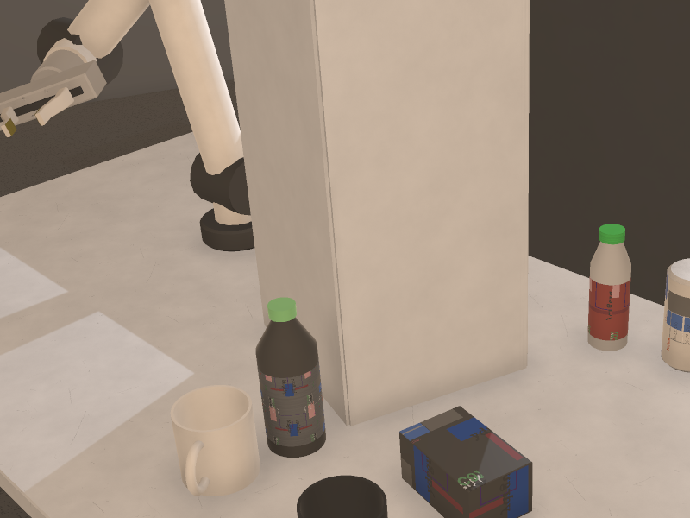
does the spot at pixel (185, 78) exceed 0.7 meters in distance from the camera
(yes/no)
Yes

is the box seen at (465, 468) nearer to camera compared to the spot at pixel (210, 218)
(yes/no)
Yes

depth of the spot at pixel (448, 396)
Around 1.25 meters

